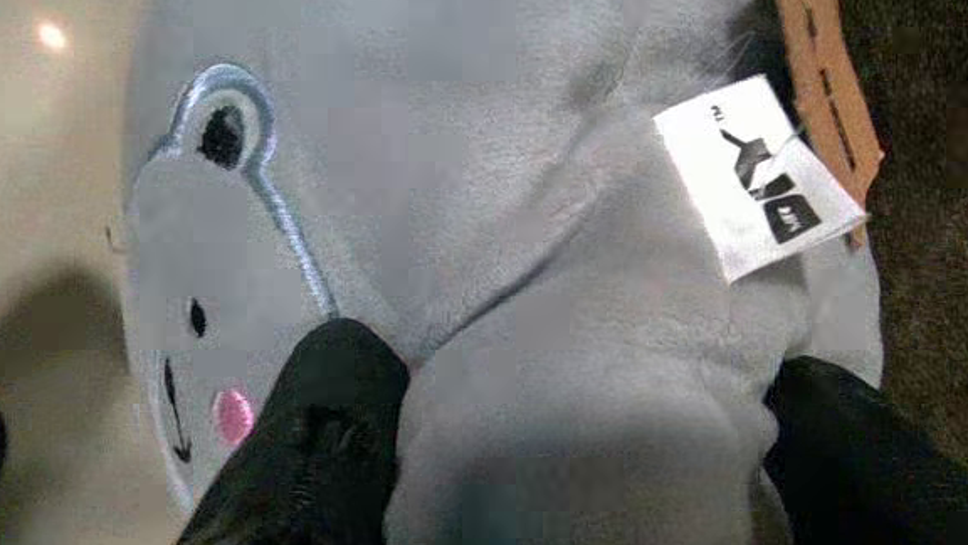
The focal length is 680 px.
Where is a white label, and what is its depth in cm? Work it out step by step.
Pixel: (760, 172)
Edges: (721, 87), (798, 252)
Apparent size = sqrt((798 - 721)^2 + (252 - 87)^2) = 182 px
Actual size ≈ 2.4 cm
Distance from the camera = focal length * actual size / apparent size = 680 * 2.4 / 182 = 9.0 cm
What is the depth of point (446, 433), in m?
0.072
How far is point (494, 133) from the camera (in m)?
0.088
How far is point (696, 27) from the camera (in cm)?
9.2
